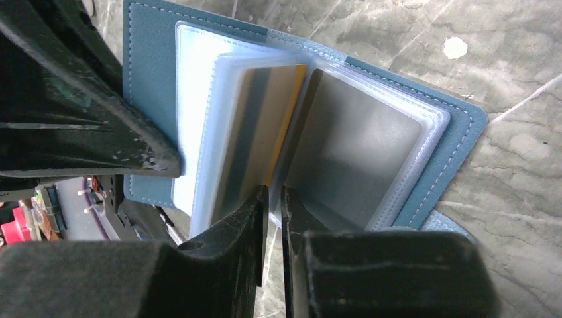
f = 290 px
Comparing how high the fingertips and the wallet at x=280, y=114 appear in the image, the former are lower.
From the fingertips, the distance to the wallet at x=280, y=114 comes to 4.2 cm.
